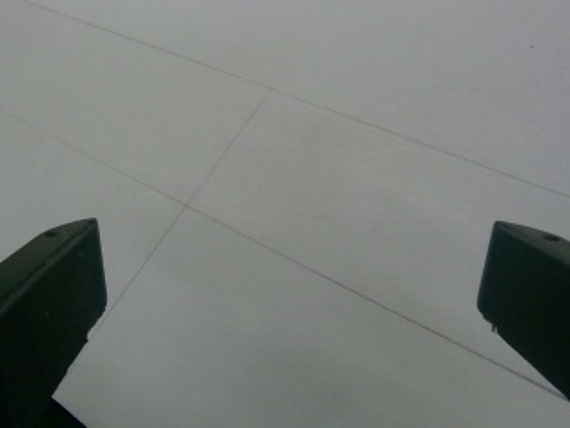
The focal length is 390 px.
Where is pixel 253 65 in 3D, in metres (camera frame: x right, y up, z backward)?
(-0.021, 0.097, -0.251)

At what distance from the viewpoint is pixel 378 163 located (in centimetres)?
21.4

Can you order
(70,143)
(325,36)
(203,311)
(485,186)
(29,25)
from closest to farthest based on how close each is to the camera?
(203,311) < (485,186) < (70,143) < (325,36) < (29,25)

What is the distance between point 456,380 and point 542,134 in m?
0.14

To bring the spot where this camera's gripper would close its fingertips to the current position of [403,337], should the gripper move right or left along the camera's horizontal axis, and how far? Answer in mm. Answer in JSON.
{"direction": "right", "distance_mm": 52}

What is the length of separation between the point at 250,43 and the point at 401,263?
0.572ft

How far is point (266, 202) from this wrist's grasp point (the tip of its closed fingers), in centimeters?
9.5

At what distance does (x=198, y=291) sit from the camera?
0.19 meters

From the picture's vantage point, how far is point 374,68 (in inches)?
9.63

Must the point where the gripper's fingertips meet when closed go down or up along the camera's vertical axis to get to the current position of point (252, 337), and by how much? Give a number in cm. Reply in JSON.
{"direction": "down", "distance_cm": 5.0}

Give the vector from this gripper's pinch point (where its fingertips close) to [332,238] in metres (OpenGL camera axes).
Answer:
(0.023, -0.006, -0.083)

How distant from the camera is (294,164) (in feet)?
0.71

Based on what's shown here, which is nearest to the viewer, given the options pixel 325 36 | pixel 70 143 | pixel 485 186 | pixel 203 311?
pixel 203 311

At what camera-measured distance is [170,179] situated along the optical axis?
21.5cm

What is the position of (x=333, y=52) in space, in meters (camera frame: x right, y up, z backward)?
(0.031, 0.104, -0.252)

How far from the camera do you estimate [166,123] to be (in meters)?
0.23

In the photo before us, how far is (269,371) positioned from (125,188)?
0.415 feet

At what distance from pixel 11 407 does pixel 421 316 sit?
0.16m

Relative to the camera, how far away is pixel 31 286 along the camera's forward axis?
0.06 m

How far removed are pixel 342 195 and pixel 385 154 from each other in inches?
1.37

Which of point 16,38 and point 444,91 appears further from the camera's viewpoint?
point 16,38

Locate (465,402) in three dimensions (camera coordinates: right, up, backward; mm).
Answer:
(73, -76, -162)

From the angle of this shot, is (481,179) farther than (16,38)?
No

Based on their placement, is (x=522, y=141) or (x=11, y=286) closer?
(x=11, y=286)

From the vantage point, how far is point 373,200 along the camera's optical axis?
0.20m

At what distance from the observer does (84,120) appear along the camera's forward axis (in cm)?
23.7

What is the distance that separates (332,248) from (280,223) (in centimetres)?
2.9
